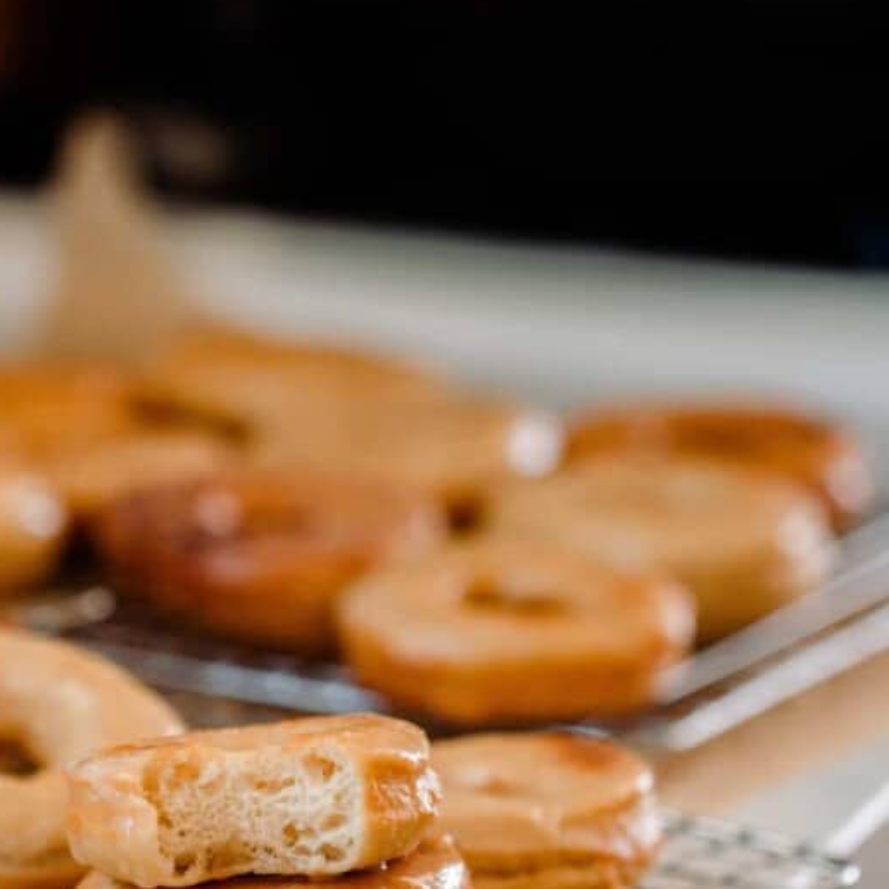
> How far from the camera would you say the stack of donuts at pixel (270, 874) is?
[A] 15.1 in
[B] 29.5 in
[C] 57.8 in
B
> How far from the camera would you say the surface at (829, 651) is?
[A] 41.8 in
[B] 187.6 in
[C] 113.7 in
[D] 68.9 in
A
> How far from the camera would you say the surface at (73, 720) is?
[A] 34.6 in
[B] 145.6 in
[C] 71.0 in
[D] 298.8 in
A
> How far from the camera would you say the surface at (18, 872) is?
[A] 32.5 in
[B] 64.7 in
A
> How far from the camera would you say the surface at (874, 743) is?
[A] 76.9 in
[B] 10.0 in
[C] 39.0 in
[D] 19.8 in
C
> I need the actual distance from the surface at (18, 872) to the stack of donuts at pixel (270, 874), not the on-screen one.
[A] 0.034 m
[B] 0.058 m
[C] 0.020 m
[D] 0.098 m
D
